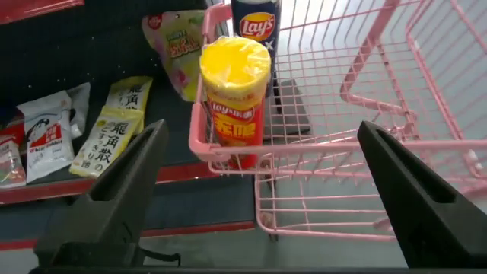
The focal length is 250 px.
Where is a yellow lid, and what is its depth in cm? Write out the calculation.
Pixel: (236, 57)
Endpoints: (200, 65), (270, 65)
Size in pixels = 270 - 200 = 70 px
Real size ≈ 6.5 cm
Distance from the camera = focal length * real size / size in pixels = 250 * 6.5 / 70 = 23.2 cm
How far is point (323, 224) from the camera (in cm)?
87.3
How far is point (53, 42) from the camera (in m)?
0.615
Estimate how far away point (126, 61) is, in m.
0.668
